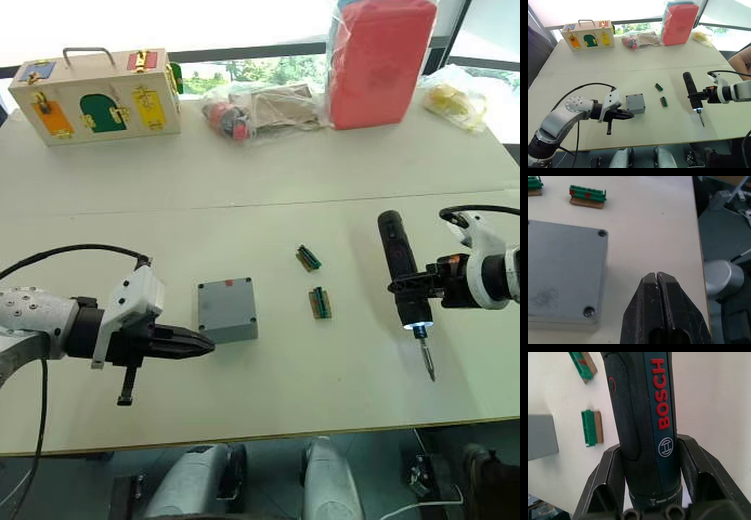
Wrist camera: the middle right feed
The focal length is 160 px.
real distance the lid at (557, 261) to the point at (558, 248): 12 mm
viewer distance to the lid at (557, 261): 120 mm
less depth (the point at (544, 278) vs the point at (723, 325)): The point at (544, 278)
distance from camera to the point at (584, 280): 116 mm
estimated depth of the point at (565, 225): 138 mm
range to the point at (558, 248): 125 mm
